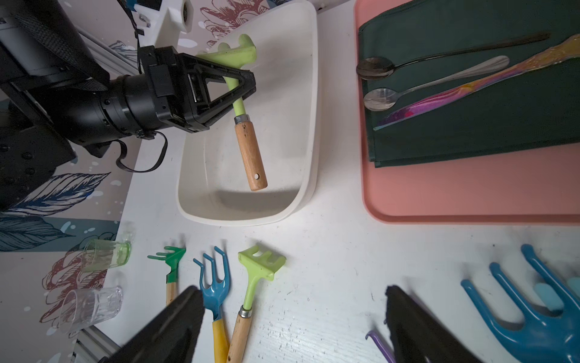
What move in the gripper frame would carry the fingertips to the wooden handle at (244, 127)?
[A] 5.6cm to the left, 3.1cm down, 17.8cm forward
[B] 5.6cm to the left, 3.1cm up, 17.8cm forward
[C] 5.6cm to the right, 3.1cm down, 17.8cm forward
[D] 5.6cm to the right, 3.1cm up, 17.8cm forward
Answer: B
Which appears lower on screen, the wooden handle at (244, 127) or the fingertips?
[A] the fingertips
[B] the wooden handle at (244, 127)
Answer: A
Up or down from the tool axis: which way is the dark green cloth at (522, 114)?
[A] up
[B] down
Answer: A
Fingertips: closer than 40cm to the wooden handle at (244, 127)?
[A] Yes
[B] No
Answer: A
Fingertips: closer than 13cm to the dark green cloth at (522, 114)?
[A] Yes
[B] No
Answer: B
